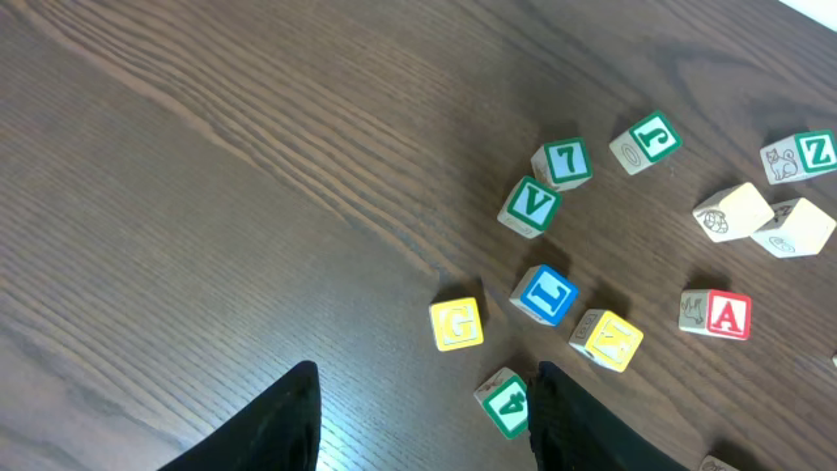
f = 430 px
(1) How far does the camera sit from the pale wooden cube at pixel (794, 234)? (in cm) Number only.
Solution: 29.2
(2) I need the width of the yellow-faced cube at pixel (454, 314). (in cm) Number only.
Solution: 3.1
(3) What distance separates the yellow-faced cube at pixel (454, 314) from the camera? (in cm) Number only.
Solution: 27.6
